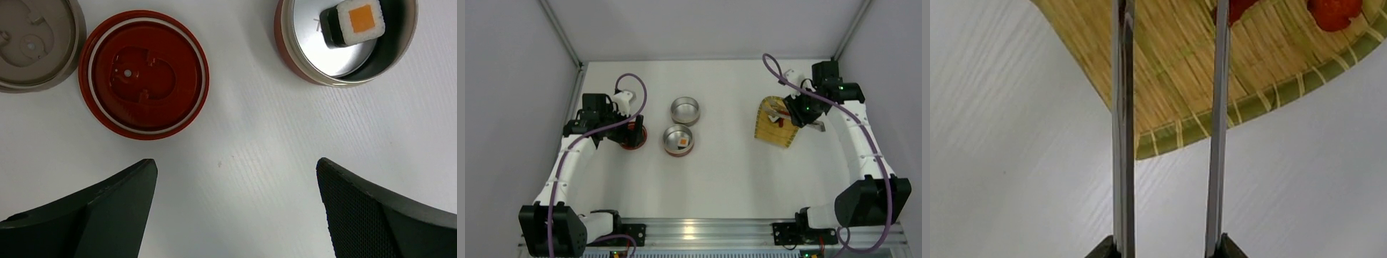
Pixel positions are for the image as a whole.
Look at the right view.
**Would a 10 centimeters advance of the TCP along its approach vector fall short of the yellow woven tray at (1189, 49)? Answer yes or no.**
yes

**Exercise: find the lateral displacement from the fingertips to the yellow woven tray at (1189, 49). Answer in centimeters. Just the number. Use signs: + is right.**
1.2

